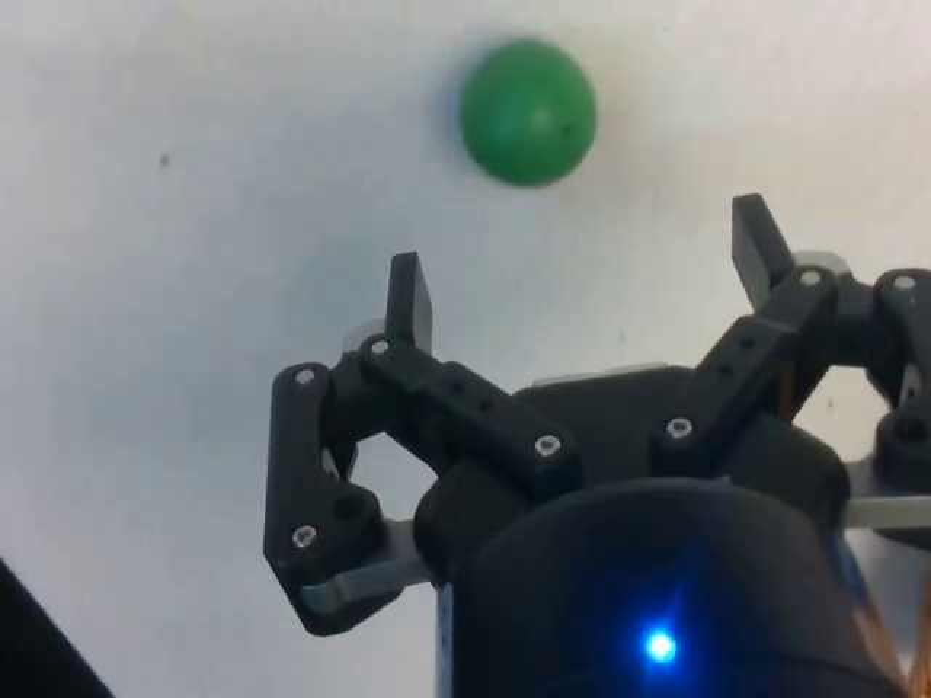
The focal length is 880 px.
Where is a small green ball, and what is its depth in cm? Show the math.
Location: (528, 119)
Edges: (479, 163), (577, 65)
Apparent size = √((577 - 479)² + (163 - 65)²) = 139 px
Actual size ≈ 4.1 cm
Distance = focal length × actual size / apparent size = 880 × 4.1 / 139 = 26.0 cm
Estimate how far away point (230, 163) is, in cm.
31.8
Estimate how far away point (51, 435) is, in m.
0.414
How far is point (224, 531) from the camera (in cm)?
46.0
